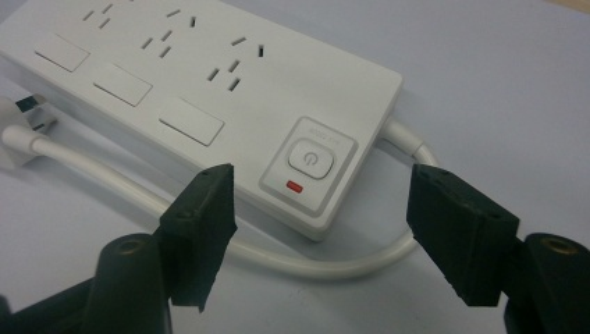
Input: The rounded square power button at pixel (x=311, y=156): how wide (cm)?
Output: It's about 1.8 cm across.
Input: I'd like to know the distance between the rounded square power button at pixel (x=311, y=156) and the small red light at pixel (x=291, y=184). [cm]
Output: Straight line: 1.4 cm.
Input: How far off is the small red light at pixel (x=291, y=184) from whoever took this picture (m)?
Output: It's roughly 0.124 m from the lens.
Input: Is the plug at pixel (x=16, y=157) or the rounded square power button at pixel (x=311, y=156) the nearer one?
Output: It's the rounded square power button.
